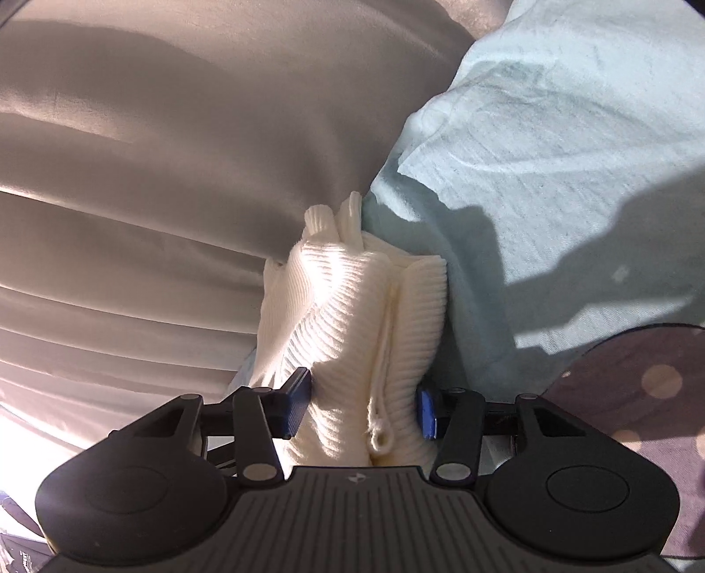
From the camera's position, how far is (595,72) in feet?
0.273

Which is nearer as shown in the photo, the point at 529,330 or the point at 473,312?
the point at 529,330

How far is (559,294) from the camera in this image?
0.365 ft

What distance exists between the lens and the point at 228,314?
47.5 cm

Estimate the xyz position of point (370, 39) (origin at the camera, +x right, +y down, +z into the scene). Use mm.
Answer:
(12, -216, 215)

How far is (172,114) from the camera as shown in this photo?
9.42 inches

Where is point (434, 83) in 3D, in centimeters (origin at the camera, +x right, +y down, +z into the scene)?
(7.4, -20.2, 25.9)

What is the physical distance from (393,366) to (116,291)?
42.5 centimetres

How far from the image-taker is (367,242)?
7.89 inches

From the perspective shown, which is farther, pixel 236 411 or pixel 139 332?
pixel 139 332

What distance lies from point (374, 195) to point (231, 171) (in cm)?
16.4

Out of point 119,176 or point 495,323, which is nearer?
point 495,323

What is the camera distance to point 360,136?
1.005 ft

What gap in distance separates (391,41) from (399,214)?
165mm

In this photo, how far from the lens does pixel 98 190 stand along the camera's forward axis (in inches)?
10.63

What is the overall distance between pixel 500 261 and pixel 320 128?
0.768 ft

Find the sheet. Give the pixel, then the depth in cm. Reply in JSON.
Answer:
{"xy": [550, 132], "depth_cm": 11.6}

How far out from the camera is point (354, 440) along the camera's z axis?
0.121 metres
